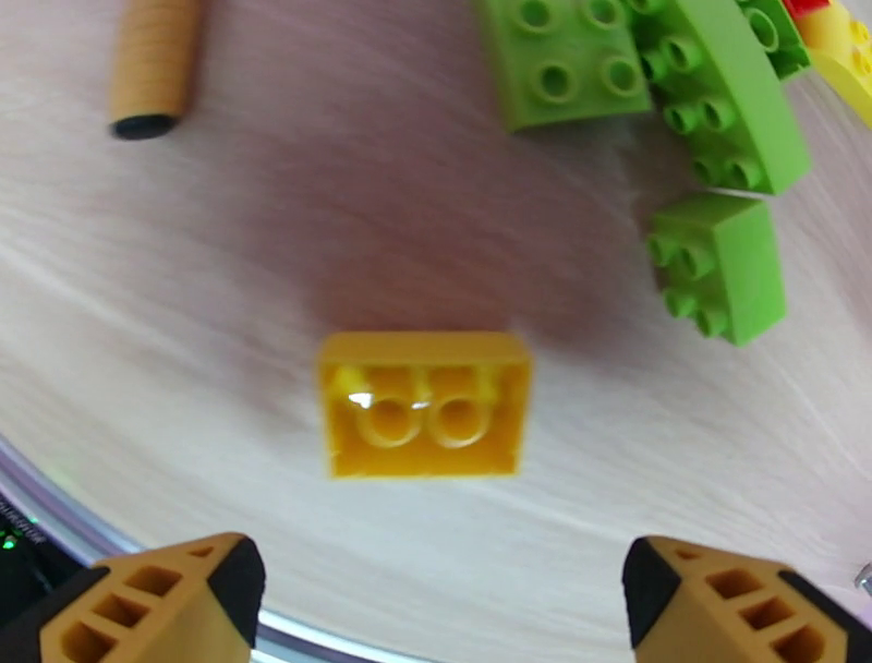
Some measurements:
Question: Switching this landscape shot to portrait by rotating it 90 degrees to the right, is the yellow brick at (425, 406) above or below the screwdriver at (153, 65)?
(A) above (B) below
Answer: (B) below

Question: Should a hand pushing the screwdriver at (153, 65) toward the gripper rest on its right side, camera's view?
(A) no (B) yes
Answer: (A) no

